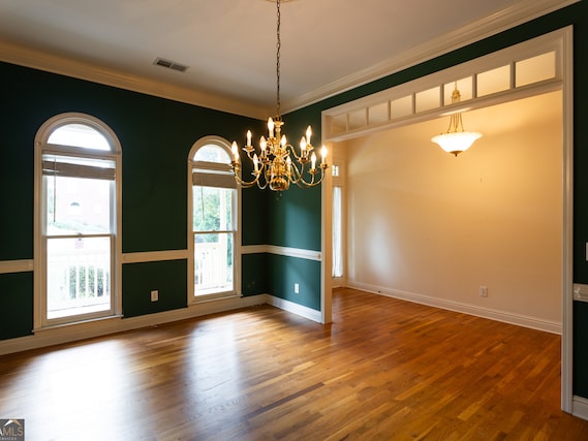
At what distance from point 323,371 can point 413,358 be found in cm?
96

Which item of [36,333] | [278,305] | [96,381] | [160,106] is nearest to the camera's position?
[96,381]

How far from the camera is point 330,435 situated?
7.02 feet

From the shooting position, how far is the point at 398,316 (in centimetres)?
469

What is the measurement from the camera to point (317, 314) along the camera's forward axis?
14.6ft

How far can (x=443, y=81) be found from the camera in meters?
3.11

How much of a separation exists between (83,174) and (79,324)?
5.62 ft

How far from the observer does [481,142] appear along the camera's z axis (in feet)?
15.5

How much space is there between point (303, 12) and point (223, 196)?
2898 millimetres

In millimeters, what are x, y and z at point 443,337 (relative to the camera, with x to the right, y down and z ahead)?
(1761, 1375, 3901)

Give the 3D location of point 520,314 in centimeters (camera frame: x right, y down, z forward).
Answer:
(295, 123, 434)

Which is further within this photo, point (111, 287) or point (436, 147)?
point (436, 147)

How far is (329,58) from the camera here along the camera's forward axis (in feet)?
11.4

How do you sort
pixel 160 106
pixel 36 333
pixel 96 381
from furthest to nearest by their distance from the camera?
1. pixel 160 106
2. pixel 36 333
3. pixel 96 381

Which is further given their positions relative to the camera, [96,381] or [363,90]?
[363,90]

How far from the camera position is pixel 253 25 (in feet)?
9.40

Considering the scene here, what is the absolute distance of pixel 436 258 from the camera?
5.26 metres

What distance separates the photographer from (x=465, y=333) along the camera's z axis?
4.04 metres

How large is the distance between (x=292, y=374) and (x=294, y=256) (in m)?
2.10

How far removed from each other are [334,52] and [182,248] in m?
3.07

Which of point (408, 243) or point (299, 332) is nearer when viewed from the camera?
point (299, 332)

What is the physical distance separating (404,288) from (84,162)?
16.6 feet

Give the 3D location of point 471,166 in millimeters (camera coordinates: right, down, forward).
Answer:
(2597, -786, 4855)
